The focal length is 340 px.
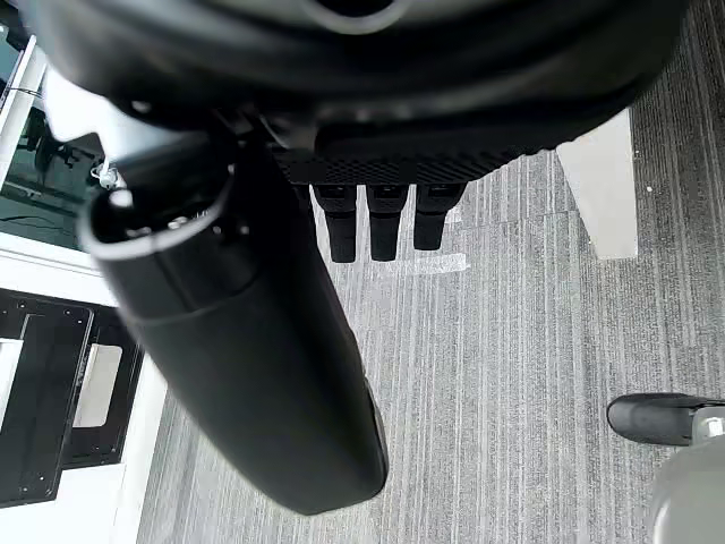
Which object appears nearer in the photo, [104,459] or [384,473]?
[384,473]

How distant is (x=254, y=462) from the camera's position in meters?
0.067

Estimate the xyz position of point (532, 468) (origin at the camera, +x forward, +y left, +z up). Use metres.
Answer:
(0.596, -0.290, -0.334)

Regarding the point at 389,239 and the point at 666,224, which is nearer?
the point at 389,239

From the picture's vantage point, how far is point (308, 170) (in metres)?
0.083

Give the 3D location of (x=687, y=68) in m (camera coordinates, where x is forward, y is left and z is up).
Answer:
(0.572, -0.556, 0.364)

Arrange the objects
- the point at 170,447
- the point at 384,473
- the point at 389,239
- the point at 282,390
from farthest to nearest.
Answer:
the point at 170,447, the point at 389,239, the point at 384,473, the point at 282,390

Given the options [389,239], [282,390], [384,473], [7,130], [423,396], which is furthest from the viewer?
[7,130]

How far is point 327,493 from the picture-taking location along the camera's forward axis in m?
0.074

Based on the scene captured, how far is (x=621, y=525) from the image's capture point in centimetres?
50.5

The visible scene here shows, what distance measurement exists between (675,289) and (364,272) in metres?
0.679

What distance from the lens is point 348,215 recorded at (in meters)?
0.145

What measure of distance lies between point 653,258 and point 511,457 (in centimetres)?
41.8

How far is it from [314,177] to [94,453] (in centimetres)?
151.1

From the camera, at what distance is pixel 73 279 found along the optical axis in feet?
3.744

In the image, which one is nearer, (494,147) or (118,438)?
(494,147)

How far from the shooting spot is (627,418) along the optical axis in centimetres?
51.6

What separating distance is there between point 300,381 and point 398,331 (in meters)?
0.808

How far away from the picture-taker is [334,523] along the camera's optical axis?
0.851 meters

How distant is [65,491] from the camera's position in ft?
3.470

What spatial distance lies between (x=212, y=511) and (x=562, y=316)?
1.311 metres

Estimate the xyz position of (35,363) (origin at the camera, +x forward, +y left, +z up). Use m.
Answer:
(1.044, 1.027, -0.264)

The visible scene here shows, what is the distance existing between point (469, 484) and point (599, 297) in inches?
16.69
